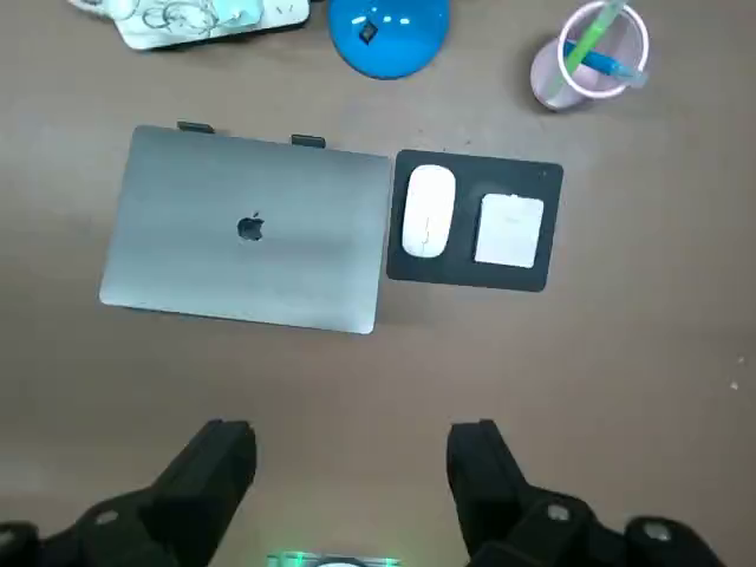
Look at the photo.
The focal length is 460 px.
Measured across, the silver laptop comes to 21.0 cm.
For the white mouse, the width is 5.9 cm.
The phone is roughly 7.7 cm across.
The longest side of the silver laptop is approximately 30.4 cm.
In this photo, of the brown tabletop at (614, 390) and the blue lamp, the one closer to the camera is the blue lamp.
